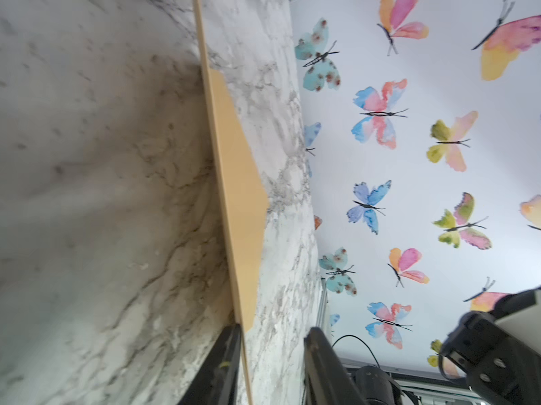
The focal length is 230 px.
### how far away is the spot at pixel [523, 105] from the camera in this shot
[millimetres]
461

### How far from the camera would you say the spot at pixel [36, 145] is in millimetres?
83

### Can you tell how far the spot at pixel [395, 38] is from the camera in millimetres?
508

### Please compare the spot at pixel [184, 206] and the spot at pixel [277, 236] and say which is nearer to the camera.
spot at pixel [184, 206]

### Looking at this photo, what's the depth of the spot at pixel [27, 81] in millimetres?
82

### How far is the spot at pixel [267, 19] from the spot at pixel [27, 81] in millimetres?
360

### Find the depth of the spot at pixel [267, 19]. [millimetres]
353

